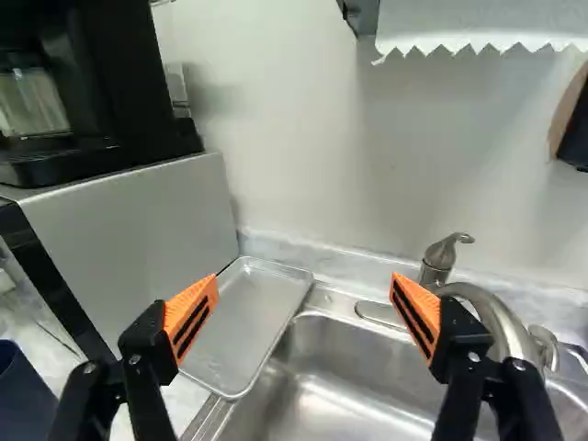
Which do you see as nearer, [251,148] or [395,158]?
[395,158]

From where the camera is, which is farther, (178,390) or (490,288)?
(490,288)

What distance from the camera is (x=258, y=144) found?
53.1cm

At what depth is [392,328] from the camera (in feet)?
1.444

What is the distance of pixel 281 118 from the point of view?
48.4cm

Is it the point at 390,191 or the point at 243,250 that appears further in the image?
the point at 243,250

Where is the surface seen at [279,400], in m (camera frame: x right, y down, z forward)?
(-0.049, 0.359, 0.454)

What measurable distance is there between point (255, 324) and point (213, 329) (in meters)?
0.085

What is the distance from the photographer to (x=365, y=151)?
17.70 inches

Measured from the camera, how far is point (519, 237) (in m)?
0.411

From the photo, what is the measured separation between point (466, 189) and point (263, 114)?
45.0cm

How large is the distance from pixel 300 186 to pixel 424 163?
10.51 inches

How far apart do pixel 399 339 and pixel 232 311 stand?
1.151 feet

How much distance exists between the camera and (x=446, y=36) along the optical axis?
0.649ft

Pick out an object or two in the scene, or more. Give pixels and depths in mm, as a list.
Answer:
- microwave (148, 243): 370 mm
- metal tray (253, 322): 462 mm
- sink (358, 372): 482 mm

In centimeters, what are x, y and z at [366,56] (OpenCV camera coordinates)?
(11.1, -30.6, 38.2)

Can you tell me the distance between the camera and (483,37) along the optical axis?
18.6 cm

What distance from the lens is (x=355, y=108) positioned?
1.390 feet
